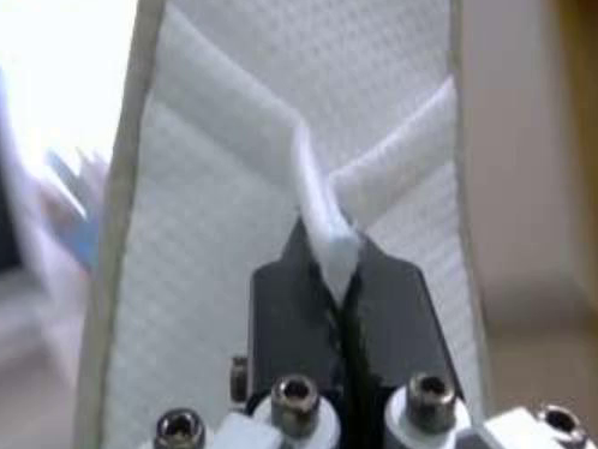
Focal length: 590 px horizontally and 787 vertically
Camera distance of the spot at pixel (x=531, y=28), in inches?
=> Approximately 59.2 inches.
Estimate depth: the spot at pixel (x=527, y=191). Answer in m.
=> I'd say 1.582 metres.
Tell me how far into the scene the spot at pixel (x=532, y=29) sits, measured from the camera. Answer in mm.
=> Roughly 1496 millimetres from the viewpoint.
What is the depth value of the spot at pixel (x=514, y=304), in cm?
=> I'd say 165.0 centimetres.
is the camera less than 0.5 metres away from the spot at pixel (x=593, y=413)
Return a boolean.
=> False
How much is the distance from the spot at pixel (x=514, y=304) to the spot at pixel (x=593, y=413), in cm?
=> Roughly 59.0 centimetres in a straight line.
